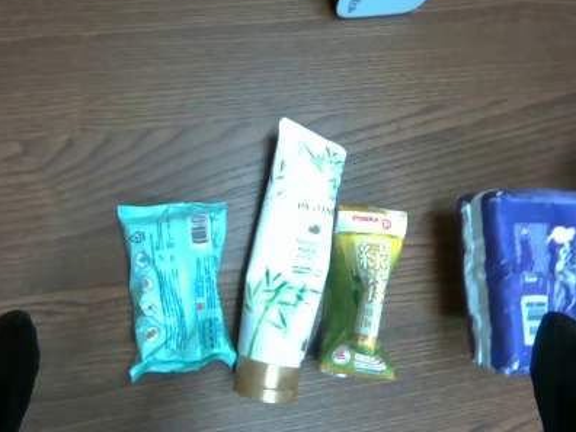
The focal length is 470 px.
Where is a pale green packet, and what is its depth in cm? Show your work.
Location: (176, 233)
Endpoints: (171, 205), (184, 371)
Size in the image = sqrt((184 - 171)**2 + (371 - 205)**2) = 167 px
Real size ~ 12.6 cm
Distance from the camera = focal length * real size / size in the image = 470 * 12.6 / 167 = 35.5 cm
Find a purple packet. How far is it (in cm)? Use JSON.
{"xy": [531, 277], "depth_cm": 33.3}
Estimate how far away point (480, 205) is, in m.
0.35
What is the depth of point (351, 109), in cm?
43.4
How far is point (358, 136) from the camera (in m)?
0.43
